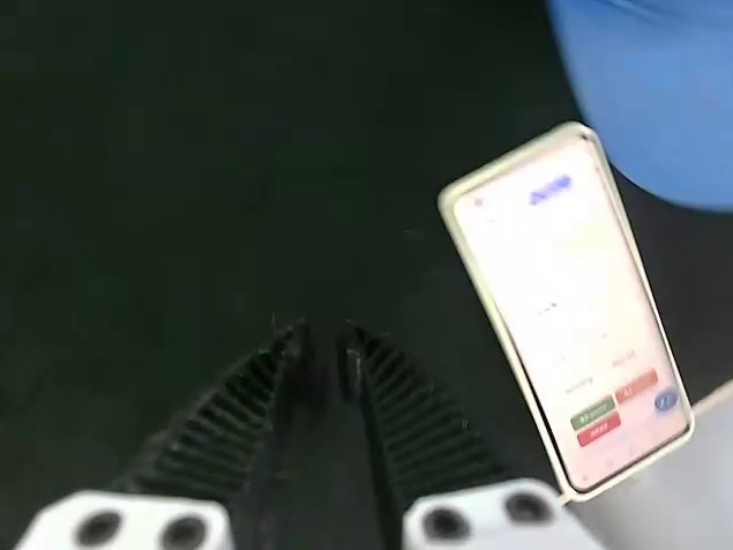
**Question:** Along the optical axis, what's the offset from the spot at pixel 448,529 to the spot at pixel 643,134? In inches, please. No need to be exact. Spell it out.
**Answer:** Six inches

**Question:** How far does the spot at pixel 204,524 lie from the point of view of this shot? In inches, please. No need to be exact. Spell it out.
**Answer:** Three inches

**Question:** Compare the depth of the spot at pixel 589,127 and the spot at pixel 162,60; which is closer to the camera?
**Answer:** The spot at pixel 162,60

**Question:** Give me the range from the camera to the spot at pixel 306,283. In inches, please. No need to be exact. Spell it out.
**Answer:** Nine inches

